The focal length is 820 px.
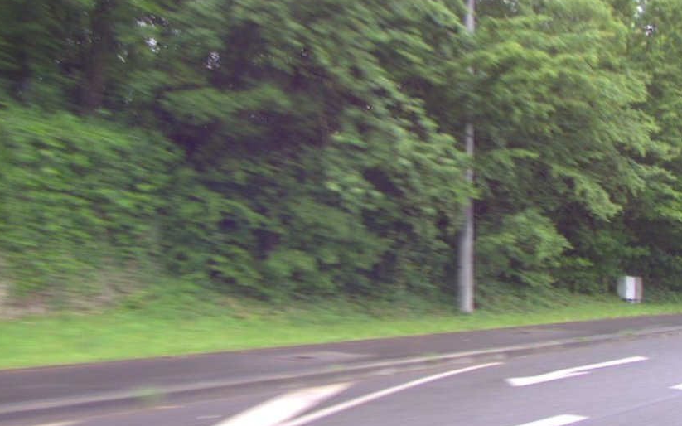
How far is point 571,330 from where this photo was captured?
60.3ft

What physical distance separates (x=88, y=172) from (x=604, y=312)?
15.0 meters

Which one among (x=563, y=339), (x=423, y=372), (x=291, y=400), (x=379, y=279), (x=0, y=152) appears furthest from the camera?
(x=379, y=279)

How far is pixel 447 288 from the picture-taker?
24828 mm

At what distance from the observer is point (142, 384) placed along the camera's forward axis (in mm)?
9107

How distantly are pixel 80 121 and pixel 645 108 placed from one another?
746 inches

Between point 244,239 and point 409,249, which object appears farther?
point 409,249

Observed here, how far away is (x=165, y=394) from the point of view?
8801 millimetres

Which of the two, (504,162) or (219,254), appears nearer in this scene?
(219,254)

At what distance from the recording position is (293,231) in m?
19.5

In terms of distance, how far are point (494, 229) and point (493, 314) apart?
7.33 feet

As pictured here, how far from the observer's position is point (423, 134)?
2164cm

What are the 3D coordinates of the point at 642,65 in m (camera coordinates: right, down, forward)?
(9.67, -4.58, 29.17)

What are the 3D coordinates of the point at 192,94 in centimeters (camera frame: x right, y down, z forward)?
(-317, -242, 1741)

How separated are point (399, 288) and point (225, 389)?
12.6 meters

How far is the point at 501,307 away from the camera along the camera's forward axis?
24.4 m

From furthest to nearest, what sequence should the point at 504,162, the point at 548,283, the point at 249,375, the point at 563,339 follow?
1. the point at 548,283
2. the point at 504,162
3. the point at 563,339
4. the point at 249,375

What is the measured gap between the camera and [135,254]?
1757 cm

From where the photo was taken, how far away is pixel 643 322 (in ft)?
69.9

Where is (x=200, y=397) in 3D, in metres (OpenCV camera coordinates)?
(-1.58, 2.01, 9.10)

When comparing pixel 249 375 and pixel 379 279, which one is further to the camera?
pixel 379 279

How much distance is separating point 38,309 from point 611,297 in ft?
69.1

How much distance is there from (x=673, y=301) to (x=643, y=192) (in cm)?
445
